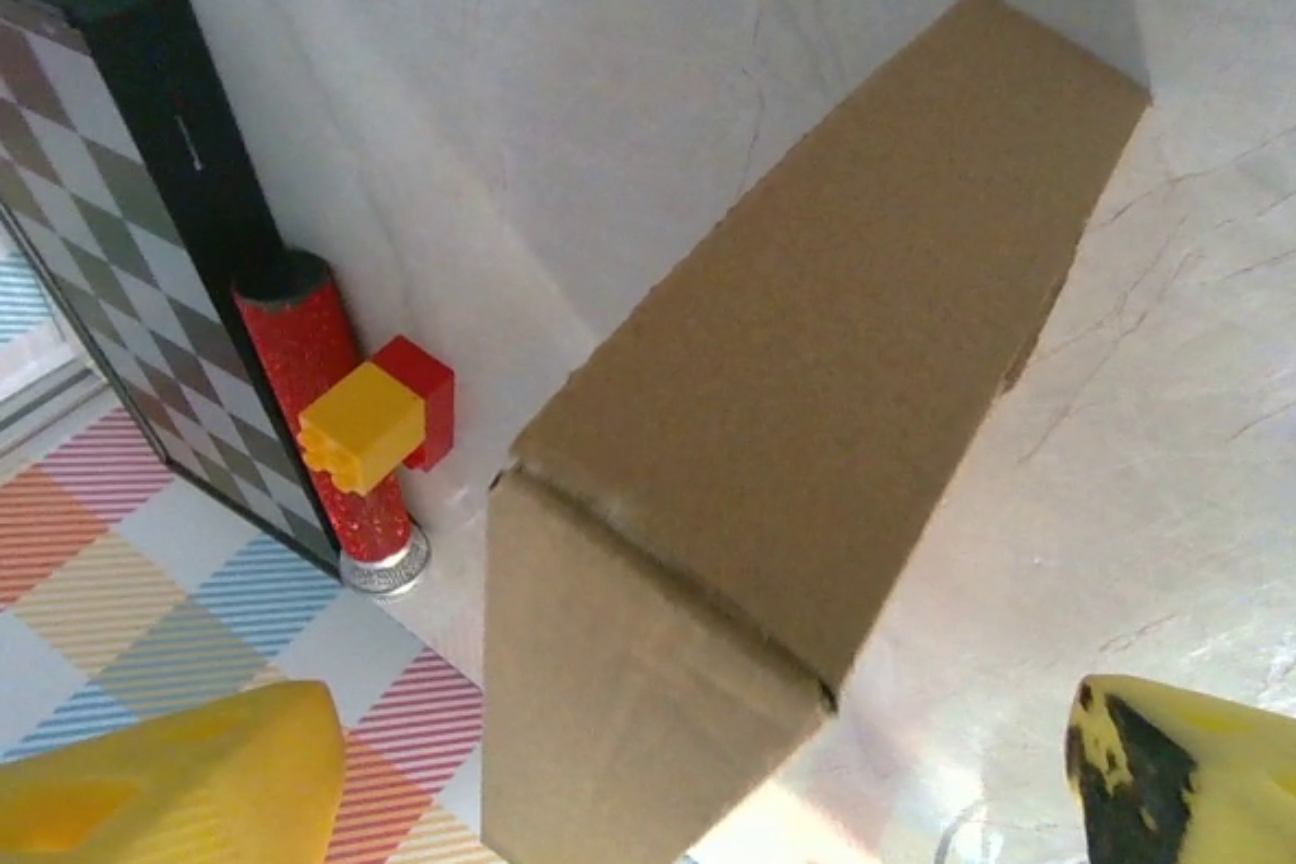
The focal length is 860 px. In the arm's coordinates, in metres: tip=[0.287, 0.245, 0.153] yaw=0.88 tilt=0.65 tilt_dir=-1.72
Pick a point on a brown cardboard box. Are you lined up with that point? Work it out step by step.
Brown cardboard box: pixel (710, 509)
Where the gripper would land if lowered vertically: (703, 719)
Error right in the image ~ -0.005 m
Error up in the image ~ 0.025 m
Image right, in the arm's axes = (cos(yaw), sin(yaw)) = (cos(0.88), sin(0.88)) = (0.637, 0.771)
Image up, in the arm's axes = (-sin(yaw), cos(yaw)) = (-0.771, 0.637)
Move = error right * image right + error up * image up = -0.005 * (0.637, 0.771) + 0.025 * (-0.771, 0.637) = (-0.022, 0.012) m
New position = tip + move = (0.287, 0.245) + (-0.022, 0.012) = (0.265, 0.257) m
Length of the move = sqrt((-0.022)**2 + 0.012**2) = 0.025 m
Lined up (within 0.02 m)? 0.025 >= 0.02, so no
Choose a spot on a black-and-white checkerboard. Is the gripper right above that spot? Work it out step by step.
Black-and-white checkerboard: pixel (79, 193)
Where the gripper would land if lowered vertically: (703, 719)
Error right in the image ~ -0.374 m
Error up in the image ~ -0.097 m (measured parallel to the ground, though from here the point appears above the landing spot)
Image right, in the arm's axes = (cos(yaw), sin(yaw)) = (cos(0.88), sin(0.88)) = (0.637, 0.771)
Image up, in the arm's axes = (-sin(yaw), cos(yaw)) = (-0.771, 0.637)
Move = error right * image right + error up * image up = -0.374 * (0.637, 0.771) + (-0.097) * (-0.771, 0.637) = (-0.163, -0.350) m
New position = tip + move = (0.287, 0.245) + (-0.163, -0.350) = (0.124, -0.105) m
Length of the move = sqrt((-0.163)**2 + (-0.350)**2) = 0.386 m
Lined up (within 0.02 m)? 0.386 >= 0.02, so no
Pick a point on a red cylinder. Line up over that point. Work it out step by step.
Red cylinder: pixel (289, 297)
Where the gripper would land if lowered vertically: (703, 719)
Error right in the image ~ -0.273 m
Error up in the image ~ -0.125 m (measured parallel to the ground, though from here the point appears above the landing spot)
Image right, in the arm's axes = (cos(yaw), sin(yaw)) = (cos(0.88), sin(0.88)) = (0.637, 0.771)
Image up, in the arm's axes = (-sin(yaw), cos(yaw)) = (-0.771, 0.637)
Move = error right * image right + error up * image up = -0.273 * (0.637, 0.771) + (-0.125) * (-0.771, 0.637) = (-0.078, -0.290) m
New position = tip + move = (0.287, 0.245) + (-0.078, -0.290) = (0.209, -0.045) m
Length of the move = sqrt((-0.078)**2 + (-0.290)**2) = 0.300 m
Already lined up (within 0.02 m)? 0.300 >= 0.02, so no
